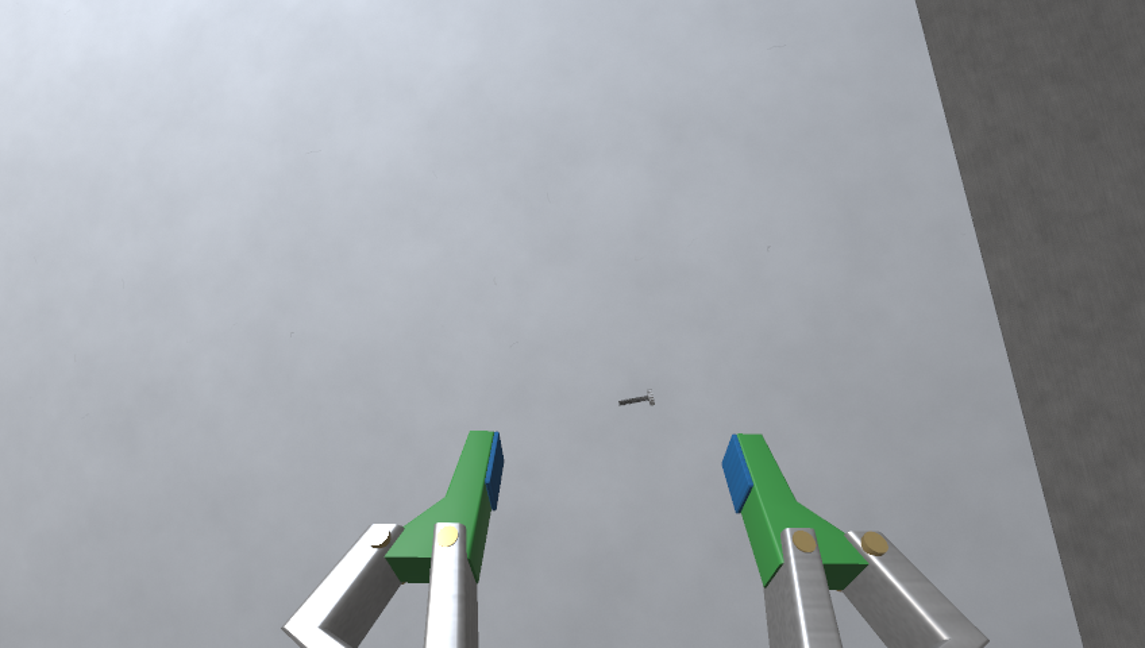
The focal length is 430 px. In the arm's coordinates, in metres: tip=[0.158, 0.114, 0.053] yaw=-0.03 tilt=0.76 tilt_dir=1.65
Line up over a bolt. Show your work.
Bolt: pixel (639, 400)
Where the gripper would land, going straight down: (618, 400)
Error right in the picture ≈ 0.012 m
Error up in the picture ≈ 0.001 m
Picture right, in the arm's axes = (cos(yaw), sin(yaw)) = (cos(-0.03), sin(-0.03)) = (1.000, -0.030)
Picture up, in the arm's axes = (-sin(yaw), cos(yaw)) = (0.030, 1.000)
Move = error right * picture right + error up * picture up = 0.012 * (1.000, -0.030) + 0.001 * (0.030, 1.000) = (0.012, 0.001) m
Target = tip + move = (0.158, 0.114) + (0.012, 0.001) = (0.170, 0.115) m
Distance to move = sqrt(0.012^2 + 0.001^2) = 0.012 m
Lined up already (within 0.02 m)? 0.012 < 0.02, so yes
